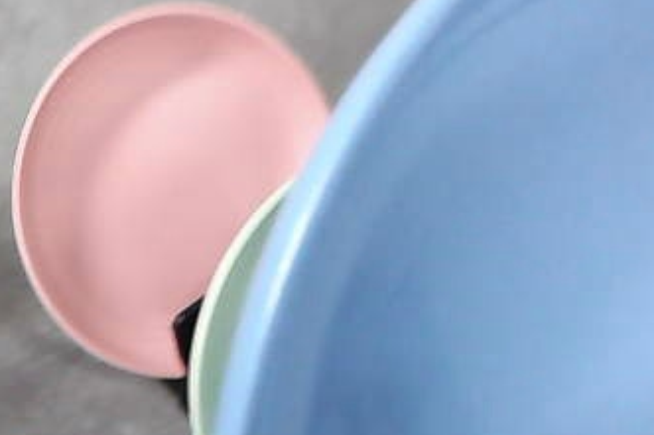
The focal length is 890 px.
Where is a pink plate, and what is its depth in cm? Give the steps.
Location: (174, 119)
Edge pixels: (59, 322), (237, 14)
Size in pixels = √((237 − 59)² + (322 − 14)²) = 356 px
Physical size ≈ 18.9 cm
Distance = focal length × physical size / size in pixels = 890 × 18.9 / 356 = 47.2 cm
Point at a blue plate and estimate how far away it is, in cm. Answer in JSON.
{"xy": [528, 365], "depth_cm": 15.4}
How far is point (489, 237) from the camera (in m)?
0.144
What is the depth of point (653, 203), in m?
0.160
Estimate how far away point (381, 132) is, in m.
0.120
